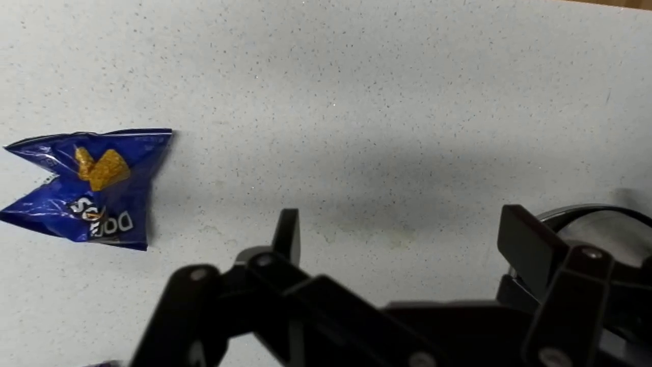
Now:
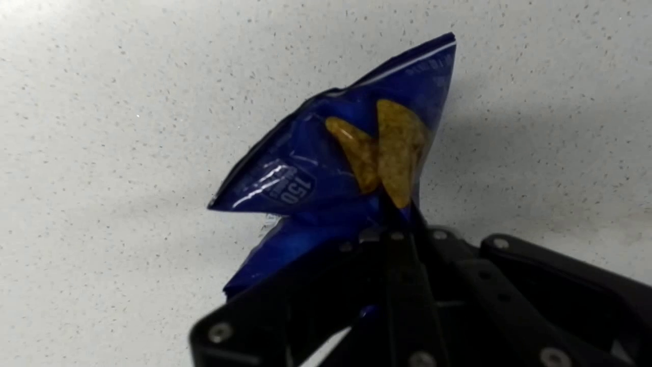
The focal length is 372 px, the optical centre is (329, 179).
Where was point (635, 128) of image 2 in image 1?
[401, 169]
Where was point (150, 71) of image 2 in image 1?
[45, 46]
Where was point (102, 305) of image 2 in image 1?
out of view
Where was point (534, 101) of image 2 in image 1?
[336, 136]
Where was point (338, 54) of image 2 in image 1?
[201, 71]
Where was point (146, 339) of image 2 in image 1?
[1, 264]
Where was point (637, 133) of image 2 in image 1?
[401, 172]
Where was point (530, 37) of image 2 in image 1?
[337, 93]
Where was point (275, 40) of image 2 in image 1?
[153, 49]
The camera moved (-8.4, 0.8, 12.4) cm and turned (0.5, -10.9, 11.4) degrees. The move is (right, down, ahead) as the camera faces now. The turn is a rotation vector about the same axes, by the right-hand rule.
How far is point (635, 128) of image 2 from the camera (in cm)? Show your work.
Match in image 1: (401, 169)
Lens distortion: small
Without the rotation = (401, 169) rotated by (-0.5, 10.9, -11.4) degrees = (474, 150)
Shift in x = 474 − 635 = -161 px
Pixels from centre = 474 − 329 = 145 px
Depth = (focal length × move right − pixels from centre × move ahead) / shift = (372 × (-8.4) − 145 × 12.4) / (-161) = (-3124.8 − 1798) / (-161) = -4922.8 / (-161) = 30.6 cm
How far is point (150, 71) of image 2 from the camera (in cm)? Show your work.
Match in image 1: (45, 46)
Lens distortion: small
Without the rotation = (45, 46) rotated by (-0.5, 10.9, -11.4) degrees = (127, 110)
Shift in y = 110 − 71 = 39 px
Pixels from centre = 110 − 179 = -69 px
Depth = (focal length × move down − pixels from centre × move ahead) / shift = (372 × 0.8 − (-69) × 12.4) / 39 = (297.6 − (-855.6)) / 39 = 1153.2 / 39 = 29.6 cm
